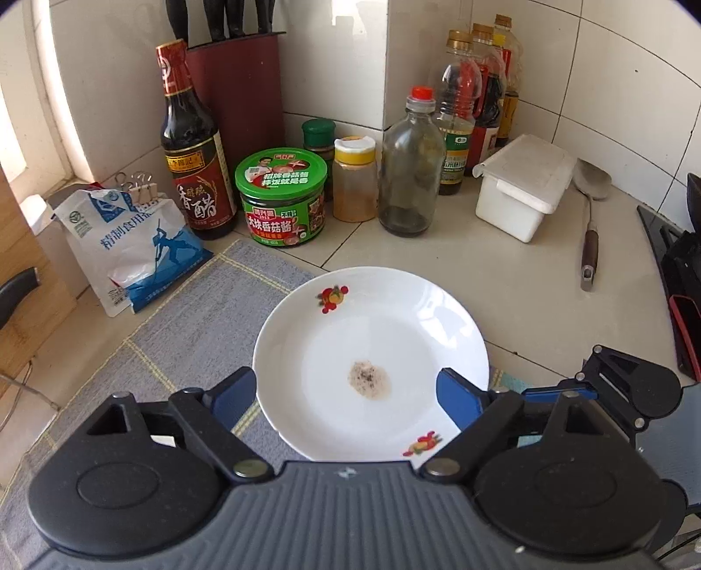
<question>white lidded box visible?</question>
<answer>Yes</answer>
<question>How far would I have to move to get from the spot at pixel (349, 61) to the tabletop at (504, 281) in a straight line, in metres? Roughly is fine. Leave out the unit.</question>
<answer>0.31</answer>
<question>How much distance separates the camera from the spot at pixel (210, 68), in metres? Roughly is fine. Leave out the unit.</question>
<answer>0.27</answer>
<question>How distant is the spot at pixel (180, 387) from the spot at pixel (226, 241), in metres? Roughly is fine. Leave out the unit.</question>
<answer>0.19</answer>
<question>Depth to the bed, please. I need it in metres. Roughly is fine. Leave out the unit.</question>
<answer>Not visible</answer>
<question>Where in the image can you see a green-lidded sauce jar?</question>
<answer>(283, 197)</answer>
